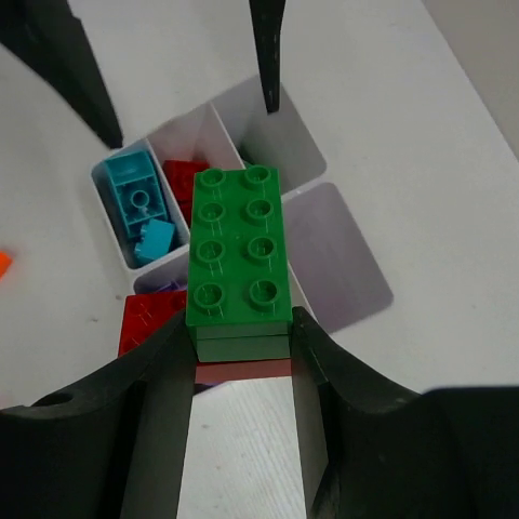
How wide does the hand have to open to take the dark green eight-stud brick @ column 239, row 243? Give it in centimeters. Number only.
3.1
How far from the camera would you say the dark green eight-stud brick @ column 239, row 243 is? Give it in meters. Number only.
0.140
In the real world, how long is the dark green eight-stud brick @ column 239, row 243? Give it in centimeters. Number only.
6.7
